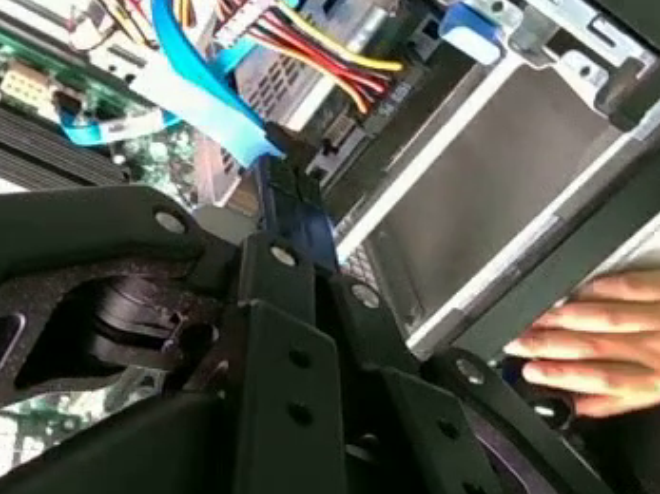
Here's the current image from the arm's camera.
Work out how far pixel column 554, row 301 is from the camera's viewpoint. The depth is 0.256 m.
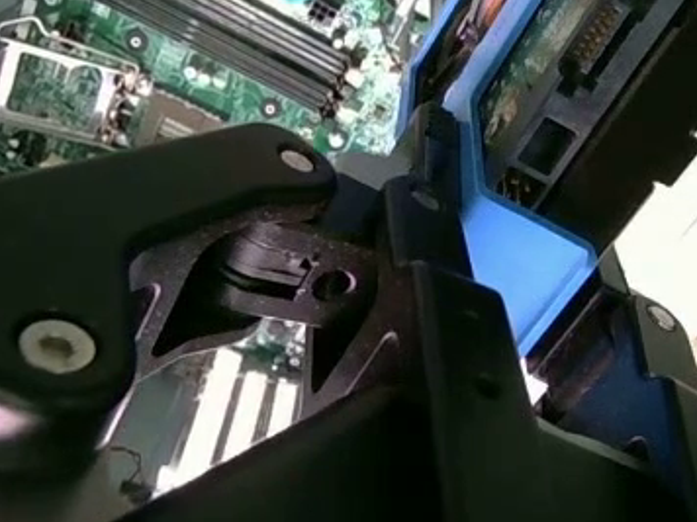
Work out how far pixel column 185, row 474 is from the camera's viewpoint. The depth is 0.425 m.
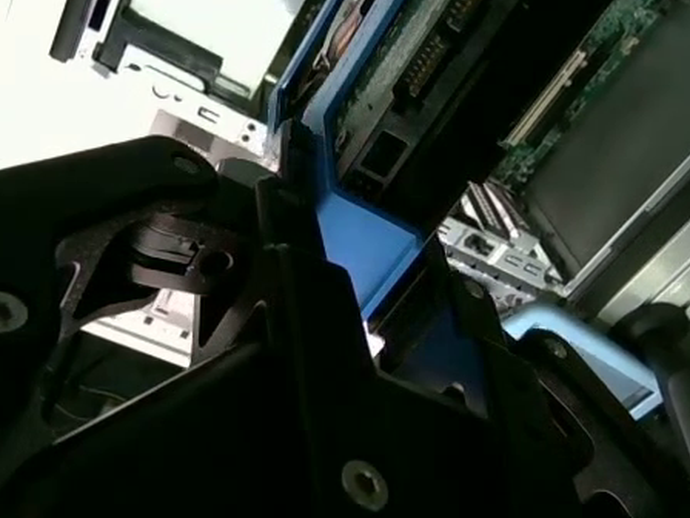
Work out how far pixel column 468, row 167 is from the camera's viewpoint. The depth is 0.132 m.
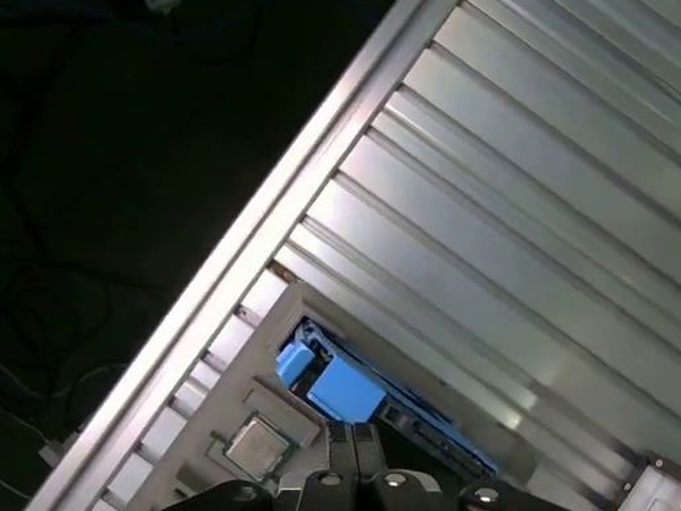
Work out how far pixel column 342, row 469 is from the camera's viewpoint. The depth is 0.121 m.
